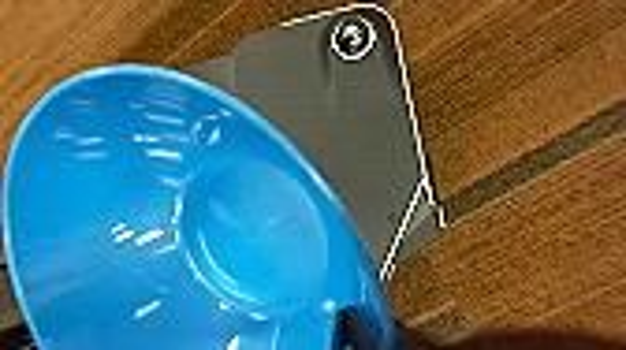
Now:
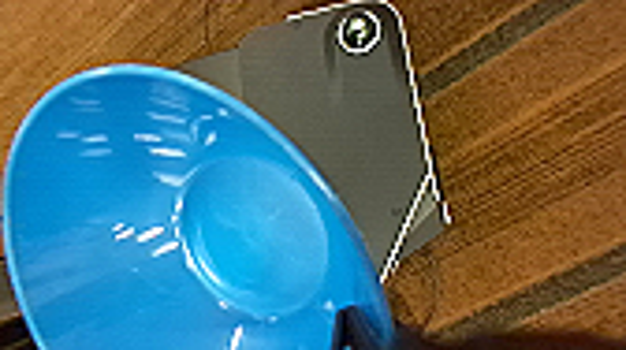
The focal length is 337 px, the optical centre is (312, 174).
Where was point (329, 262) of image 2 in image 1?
moved
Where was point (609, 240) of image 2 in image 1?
[579, 113]
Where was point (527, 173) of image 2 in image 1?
[500, 55]
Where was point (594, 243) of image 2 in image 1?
[564, 118]
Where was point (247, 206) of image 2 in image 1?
moved
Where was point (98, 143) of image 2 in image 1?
moved
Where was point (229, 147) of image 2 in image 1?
moved
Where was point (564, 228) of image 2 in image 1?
[536, 106]
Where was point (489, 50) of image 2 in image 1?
out of view
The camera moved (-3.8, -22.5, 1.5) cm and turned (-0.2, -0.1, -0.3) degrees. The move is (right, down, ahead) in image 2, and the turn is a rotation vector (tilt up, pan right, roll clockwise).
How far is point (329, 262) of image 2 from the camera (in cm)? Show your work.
In image 1: it moved, so can't triangulate
Depth: about 15.4 cm
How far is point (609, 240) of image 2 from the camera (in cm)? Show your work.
In image 1: (579, 113)
Lens distortion: small
Corrected for the turn = (579, 113) rotated by (0.2, 0.1, 0.3) degrees = (580, 113)
Shift in y = 113 - 240 = -127 px
Pixels from centre = 113 - 174 = -61 px
Depth = (focal length * move down - pixels from centre * move ahead) / shift = (337 * (-22.5) - (-61) * 1.5) / (-127) = (-7582.5 - (-91.5)) / (-127) = -7491 / (-127) = 59.0 cm
